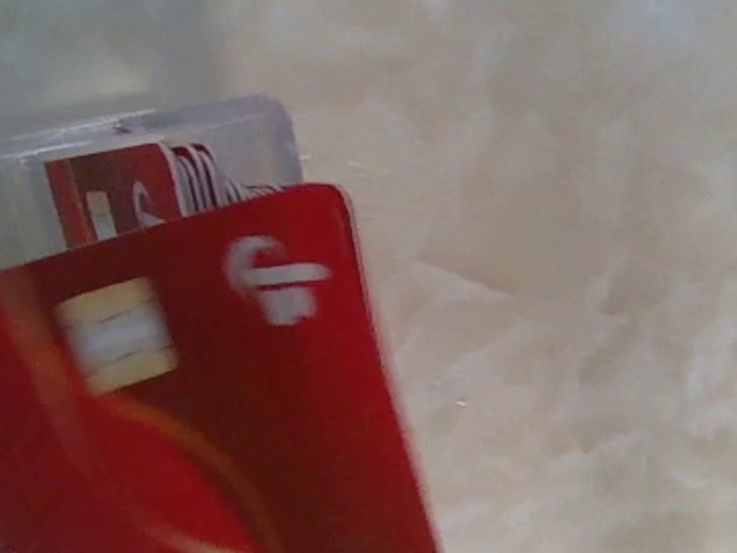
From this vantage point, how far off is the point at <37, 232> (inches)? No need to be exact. Roughly 7 inches.
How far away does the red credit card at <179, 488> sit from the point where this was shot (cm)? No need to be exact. Roughly 10 centimetres.
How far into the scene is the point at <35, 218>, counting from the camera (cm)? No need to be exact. Roughly 17 centimetres.
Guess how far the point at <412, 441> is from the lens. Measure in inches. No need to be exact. Roughly 7 inches.
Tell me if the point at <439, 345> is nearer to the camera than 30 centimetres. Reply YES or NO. YES.
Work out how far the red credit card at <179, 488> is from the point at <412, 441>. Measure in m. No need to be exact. Roughly 0.09 metres.
